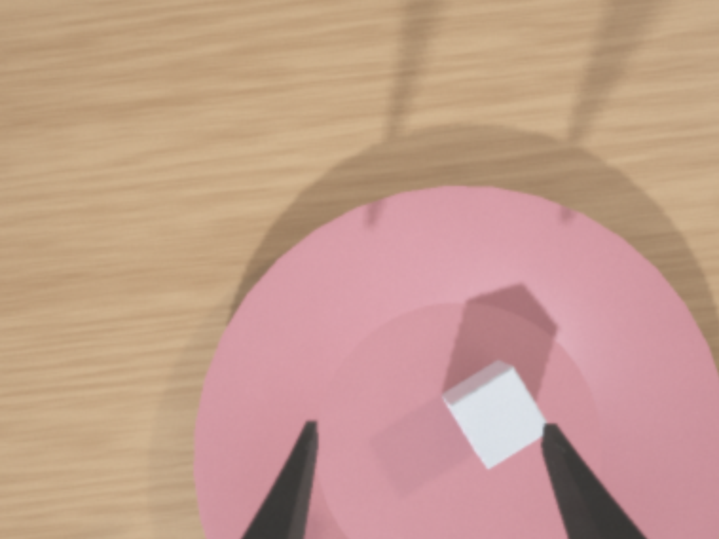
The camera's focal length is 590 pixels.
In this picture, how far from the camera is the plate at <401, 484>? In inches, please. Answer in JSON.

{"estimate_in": 7.9}

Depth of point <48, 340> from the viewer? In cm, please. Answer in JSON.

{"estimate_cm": 21.1}

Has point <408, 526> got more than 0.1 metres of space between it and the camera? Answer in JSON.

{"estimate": true}

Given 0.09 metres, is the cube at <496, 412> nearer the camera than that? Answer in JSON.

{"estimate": false}

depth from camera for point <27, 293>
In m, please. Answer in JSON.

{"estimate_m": 0.212}

